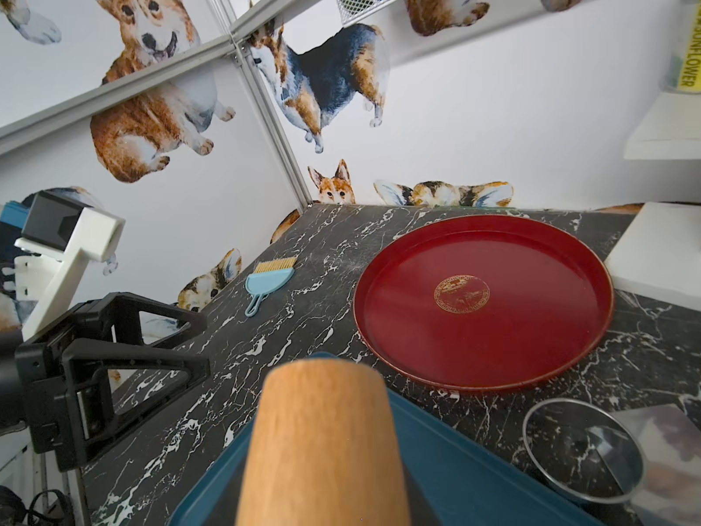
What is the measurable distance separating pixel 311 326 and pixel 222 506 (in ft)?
1.385

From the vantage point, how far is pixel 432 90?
53.3 cm

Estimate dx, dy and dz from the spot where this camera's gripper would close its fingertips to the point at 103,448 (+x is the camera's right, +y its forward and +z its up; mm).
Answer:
(-143, 70, -54)

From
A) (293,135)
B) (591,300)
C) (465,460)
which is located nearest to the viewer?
(465,460)

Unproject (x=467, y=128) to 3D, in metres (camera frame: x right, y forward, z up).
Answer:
(0.199, 0.538, 0.219)

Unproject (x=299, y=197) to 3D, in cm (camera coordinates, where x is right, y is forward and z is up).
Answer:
(-15.9, 88.5, 18.7)

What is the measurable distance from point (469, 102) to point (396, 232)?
23.7 centimetres

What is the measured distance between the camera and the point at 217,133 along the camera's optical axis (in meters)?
0.685

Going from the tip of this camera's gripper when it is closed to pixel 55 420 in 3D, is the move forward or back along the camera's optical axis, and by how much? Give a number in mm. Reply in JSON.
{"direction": "forward", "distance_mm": 61}

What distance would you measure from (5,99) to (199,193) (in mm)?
328

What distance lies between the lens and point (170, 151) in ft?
2.003

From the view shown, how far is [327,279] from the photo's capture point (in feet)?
1.852

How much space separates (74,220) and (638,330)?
505 millimetres

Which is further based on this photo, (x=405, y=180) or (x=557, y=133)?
(x=405, y=180)

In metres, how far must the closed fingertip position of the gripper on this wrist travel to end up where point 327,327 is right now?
0.378

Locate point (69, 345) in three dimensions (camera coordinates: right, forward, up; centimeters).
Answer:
(-17.1, 16.1, -4.7)

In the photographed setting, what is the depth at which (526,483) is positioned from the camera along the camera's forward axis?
72 millimetres

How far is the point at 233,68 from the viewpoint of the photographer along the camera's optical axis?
69.5cm

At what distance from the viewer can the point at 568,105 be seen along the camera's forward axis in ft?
1.471

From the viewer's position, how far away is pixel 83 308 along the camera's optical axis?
20.6cm

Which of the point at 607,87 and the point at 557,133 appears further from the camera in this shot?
the point at 557,133

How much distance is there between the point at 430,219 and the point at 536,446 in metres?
0.392

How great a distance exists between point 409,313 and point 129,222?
579mm

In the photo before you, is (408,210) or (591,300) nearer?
(591,300)

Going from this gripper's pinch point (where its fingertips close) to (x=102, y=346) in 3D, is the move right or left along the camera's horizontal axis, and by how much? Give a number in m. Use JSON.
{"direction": "left", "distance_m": 0.148}

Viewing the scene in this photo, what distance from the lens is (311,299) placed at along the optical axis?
1.752 feet

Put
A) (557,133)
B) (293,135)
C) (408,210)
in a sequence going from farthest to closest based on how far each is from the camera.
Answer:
(293,135)
(408,210)
(557,133)
